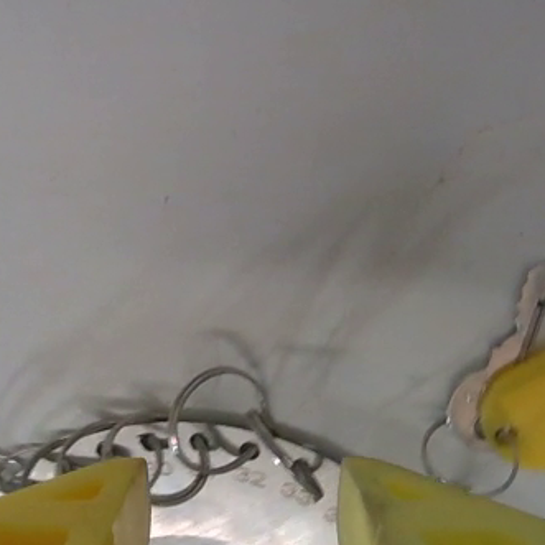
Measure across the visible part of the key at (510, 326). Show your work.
Actual size ≈ 3.9 cm
Edges: (461, 436), (540, 262)
Size in the image = √((540 - 461)² + (436 - 262)²) = 191 px
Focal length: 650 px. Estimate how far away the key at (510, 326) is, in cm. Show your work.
Depth = focal length × actual size / size in the image = 650 × 3.9 / 191 = 13.3 cm
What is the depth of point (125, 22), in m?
0.135
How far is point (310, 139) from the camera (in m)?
0.131
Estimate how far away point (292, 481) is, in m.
0.143
